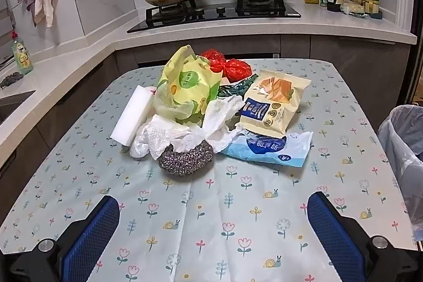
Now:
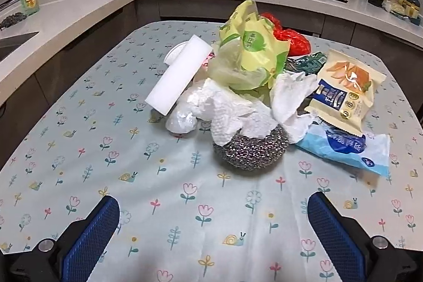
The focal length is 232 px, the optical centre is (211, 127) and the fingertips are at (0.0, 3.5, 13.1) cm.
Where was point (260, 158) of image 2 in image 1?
[186, 166]
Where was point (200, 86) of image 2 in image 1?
[149, 122]
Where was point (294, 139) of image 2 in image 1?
[217, 149]
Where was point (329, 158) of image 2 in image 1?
[252, 160]
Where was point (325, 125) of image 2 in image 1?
[251, 135]
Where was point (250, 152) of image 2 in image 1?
[177, 162]
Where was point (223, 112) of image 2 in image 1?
[154, 137]
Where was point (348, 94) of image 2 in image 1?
[271, 104]
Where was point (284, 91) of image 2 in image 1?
[214, 114]
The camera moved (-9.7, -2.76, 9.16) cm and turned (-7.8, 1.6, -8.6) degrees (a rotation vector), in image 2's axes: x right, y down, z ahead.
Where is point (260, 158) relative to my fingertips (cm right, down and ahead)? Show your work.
Match in image 1: (186, 166)
Lens distortion: small
With the camera's turn undone = (186, 166) rotated by (7.8, -1.6, 8.6) degrees = (177, 130)
Disparity in x = 177 - 260 = -83 px
Pixels from centre = 177 - 211 = -34 px
Depth = (focal length * move right - pixels from centre * move ahead) / disparity = (232 * (-9.7) - (-34) * 9.16) / (-83) = (-2250.4 - (-311.44)) / (-83) = -1938.96 / (-83) = 23.4 cm
Right of the camera ≈ 5.1 cm
Down from the camera ≈ 3.2 cm
Offset = (right, down, depth) - fingertips = (5.1, 3.2, 23.4) - (0.0, 3.5, 13.1) = (5.1, -0.3, 10.3) cm
Between the fingers? no
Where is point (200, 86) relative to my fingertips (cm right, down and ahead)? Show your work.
Match in image 1: (149, 122)
Lens distortion: small
With the camera's turn undone = (149, 122) rotated by (7.8, -1.6, 8.6) degrees = (145, 80)
Disparity in x = 145 - 200 = -55 px
Pixels from centre = 145 - 211 = -66 px
Depth = (focal length * move right - pixels from centre * move ahead) / disparity = (232 * (-9.7) - (-66) * 9.16) / (-55) = (-2250.4 - (-604.56)) / (-55) = -1645.84 / (-55) = 29.9 cm
Right of the camera = (x - centre x) * depth / focal length = (200 - 211) * 29.9 / 232 = -1.4 cm
Down from the camera = (y - centre y) * depth / focal length = (86 - 127) * 29.9 / 232 = -5.3 cm
Offset = (right, down, depth) - fingertips = (-1.4, -5.3, 29.9) - (0.0, 3.5, 13.1) = (-1.4, -8.8, 16.8) cm
Between the fingers? no
